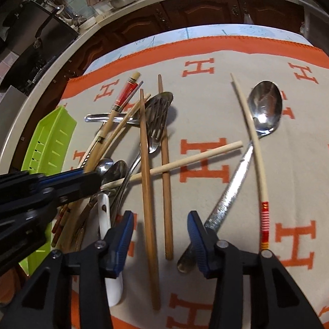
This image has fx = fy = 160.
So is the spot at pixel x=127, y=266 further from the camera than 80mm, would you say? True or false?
true
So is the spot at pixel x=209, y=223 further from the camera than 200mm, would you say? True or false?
false
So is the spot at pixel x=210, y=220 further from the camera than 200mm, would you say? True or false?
false
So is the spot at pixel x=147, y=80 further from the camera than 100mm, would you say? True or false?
true
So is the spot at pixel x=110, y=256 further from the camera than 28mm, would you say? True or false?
true
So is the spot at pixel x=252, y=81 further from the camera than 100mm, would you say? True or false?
true
